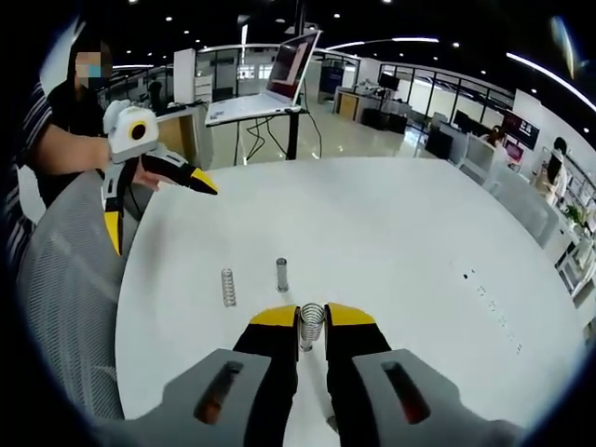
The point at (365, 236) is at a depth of 338 mm.
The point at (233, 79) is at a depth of 3721 mm.
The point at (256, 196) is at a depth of 406 mm.
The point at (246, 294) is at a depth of 235 mm.
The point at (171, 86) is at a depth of 3146 mm.
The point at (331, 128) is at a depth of 3689 mm.
